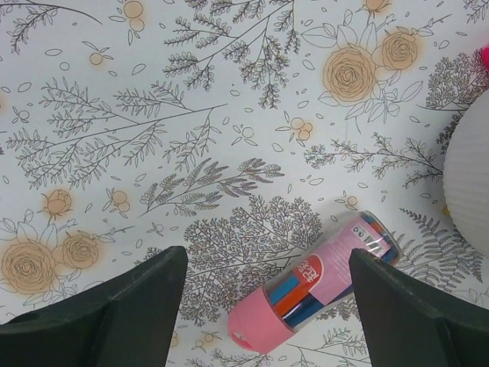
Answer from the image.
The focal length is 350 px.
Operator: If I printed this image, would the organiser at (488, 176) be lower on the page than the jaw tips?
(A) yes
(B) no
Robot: B
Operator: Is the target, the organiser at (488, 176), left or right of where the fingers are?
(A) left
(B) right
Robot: B
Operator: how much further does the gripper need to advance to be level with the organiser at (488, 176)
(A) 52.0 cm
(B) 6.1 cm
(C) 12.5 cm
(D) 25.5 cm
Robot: B
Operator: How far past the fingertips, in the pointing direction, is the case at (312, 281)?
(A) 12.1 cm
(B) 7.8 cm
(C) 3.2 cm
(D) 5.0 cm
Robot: C
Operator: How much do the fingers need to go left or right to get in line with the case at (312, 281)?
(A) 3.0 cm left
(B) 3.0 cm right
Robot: B
